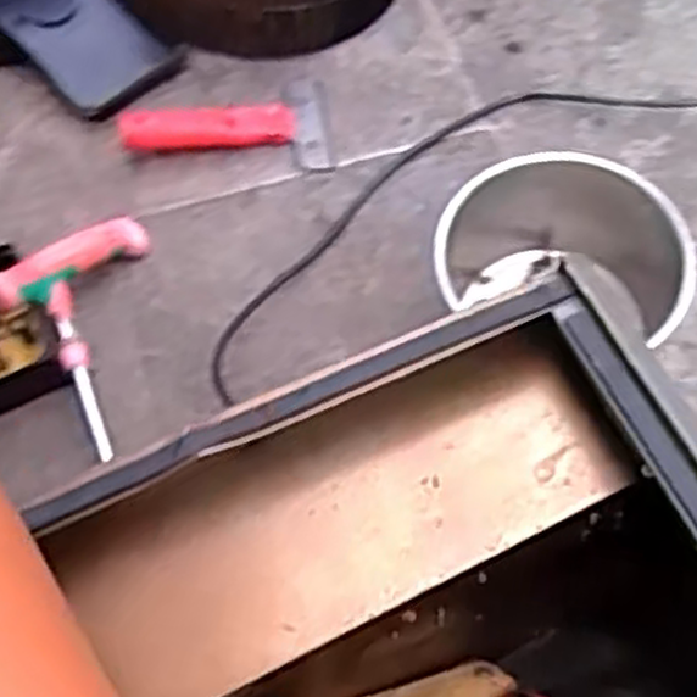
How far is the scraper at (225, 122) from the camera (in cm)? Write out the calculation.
Edges: (123, 148), (325, 115)
Physical size ≈ 16.1 cm
Apparent size = √((325 − 123)² + (148 − 115)²) = 205 px
Focal length ≈ 980 px
Distance = focal length × physical size / apparent size = 980 × 16.1 / 205 = 77.0 cm
